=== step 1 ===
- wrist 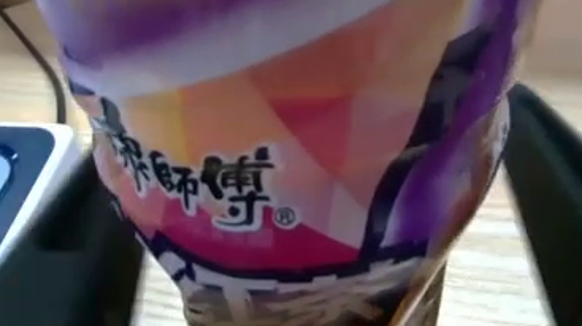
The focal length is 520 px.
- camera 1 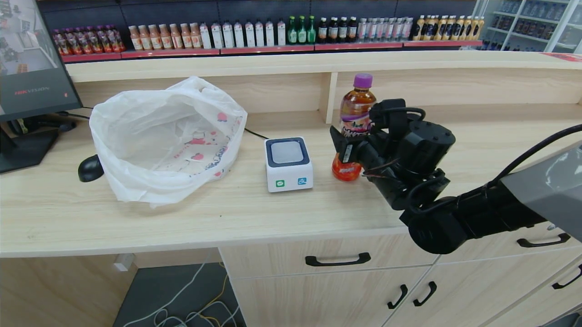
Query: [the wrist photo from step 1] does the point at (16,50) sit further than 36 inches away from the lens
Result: No
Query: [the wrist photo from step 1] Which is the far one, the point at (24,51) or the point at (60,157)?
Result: point at (24,51)
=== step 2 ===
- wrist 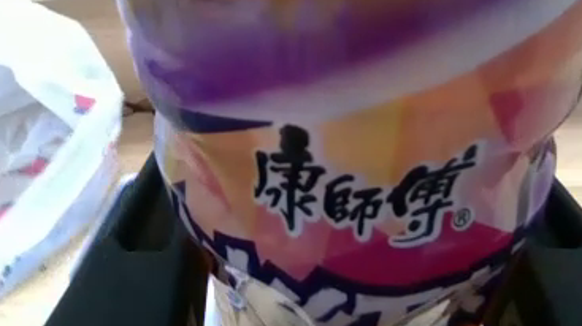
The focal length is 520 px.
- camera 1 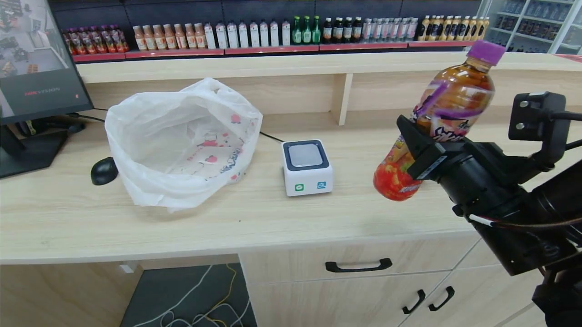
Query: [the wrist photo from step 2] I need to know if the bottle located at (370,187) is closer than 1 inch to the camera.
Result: No
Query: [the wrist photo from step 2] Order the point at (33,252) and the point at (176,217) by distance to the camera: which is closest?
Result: point at (176,217)
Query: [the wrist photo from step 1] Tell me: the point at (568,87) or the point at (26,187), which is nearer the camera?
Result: point at (26,187)
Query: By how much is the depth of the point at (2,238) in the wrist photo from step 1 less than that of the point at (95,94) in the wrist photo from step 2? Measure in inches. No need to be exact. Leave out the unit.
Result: 11
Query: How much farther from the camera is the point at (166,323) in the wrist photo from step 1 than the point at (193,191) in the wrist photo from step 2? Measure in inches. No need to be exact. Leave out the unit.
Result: 5
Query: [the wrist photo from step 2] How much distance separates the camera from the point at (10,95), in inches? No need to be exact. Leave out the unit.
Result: 23
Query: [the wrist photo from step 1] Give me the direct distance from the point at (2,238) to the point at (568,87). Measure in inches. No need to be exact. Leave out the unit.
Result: 11
